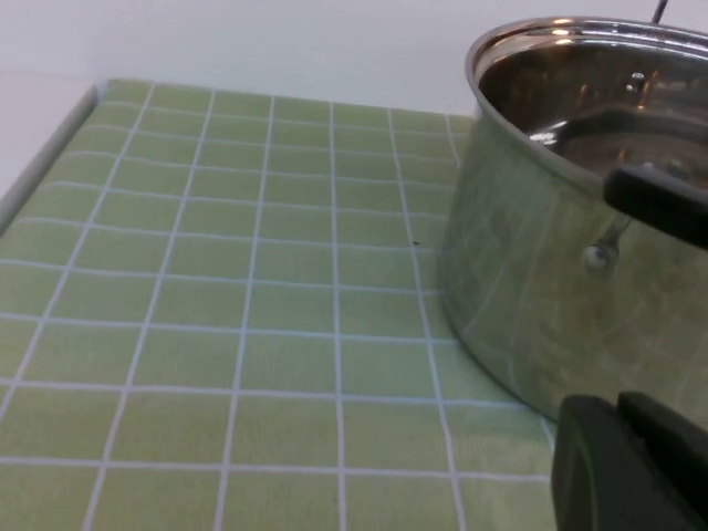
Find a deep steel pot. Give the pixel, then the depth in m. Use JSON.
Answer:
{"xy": [575, 232], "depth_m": 0.260}

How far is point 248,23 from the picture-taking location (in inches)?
21.30

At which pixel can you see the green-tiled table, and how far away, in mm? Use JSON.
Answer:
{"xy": [245, 300], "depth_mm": 366}

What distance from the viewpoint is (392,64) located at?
55.8 centimetres

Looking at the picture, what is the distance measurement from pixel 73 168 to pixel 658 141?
385 mm

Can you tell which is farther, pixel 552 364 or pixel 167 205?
pixel 167 205

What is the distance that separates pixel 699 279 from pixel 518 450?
0.372 ft

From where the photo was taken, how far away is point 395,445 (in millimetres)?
299

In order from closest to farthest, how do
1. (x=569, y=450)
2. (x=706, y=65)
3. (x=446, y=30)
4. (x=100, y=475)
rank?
1. (x=569, y=450)
2. (x=100, y=475)
3. (x=706, y=65)
4. (x=446, y=30)

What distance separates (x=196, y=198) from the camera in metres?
0.44

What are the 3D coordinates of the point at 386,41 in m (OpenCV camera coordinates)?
(0.030, -0.190, 0.546)

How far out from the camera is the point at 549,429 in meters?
0.32

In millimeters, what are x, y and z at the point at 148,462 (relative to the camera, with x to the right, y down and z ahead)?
(-83, 78, 279)

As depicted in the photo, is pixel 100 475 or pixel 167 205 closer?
pixel 100 475

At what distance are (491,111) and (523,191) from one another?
3.6 cm

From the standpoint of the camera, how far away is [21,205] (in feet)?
1.40

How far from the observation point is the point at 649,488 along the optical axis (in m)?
0.08

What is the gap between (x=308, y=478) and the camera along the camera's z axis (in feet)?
0.92

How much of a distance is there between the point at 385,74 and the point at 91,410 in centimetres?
38.0
